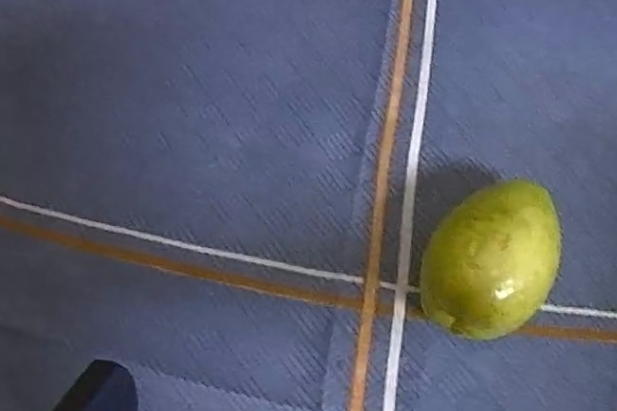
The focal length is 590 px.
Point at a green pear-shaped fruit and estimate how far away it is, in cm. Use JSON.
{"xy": [494, 262], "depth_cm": 15.4}
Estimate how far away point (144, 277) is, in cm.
17.6
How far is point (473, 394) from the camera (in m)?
0.171
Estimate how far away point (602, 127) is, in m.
0.214
